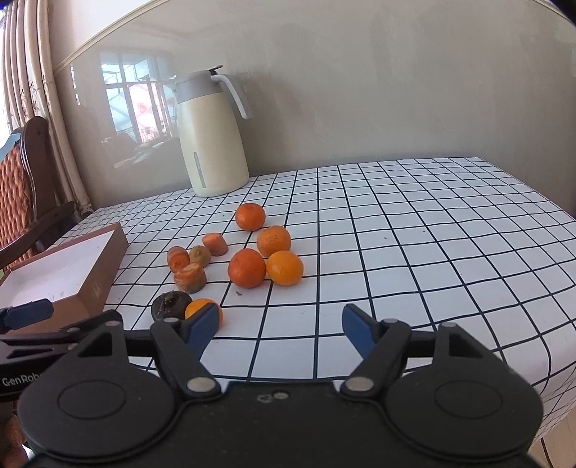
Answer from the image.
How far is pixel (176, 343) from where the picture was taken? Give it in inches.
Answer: Looking through the camera, pixel (176, 343) is about 2.9 in away.
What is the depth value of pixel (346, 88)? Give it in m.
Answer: The depth of pixel (346, 88) is 0.527 m.
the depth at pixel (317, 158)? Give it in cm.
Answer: Along the camera's viewing axis, pixel (317, 158) is 62.0 cm out.
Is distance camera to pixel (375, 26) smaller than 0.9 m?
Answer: Yes.
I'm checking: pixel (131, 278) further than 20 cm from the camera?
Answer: Yes.
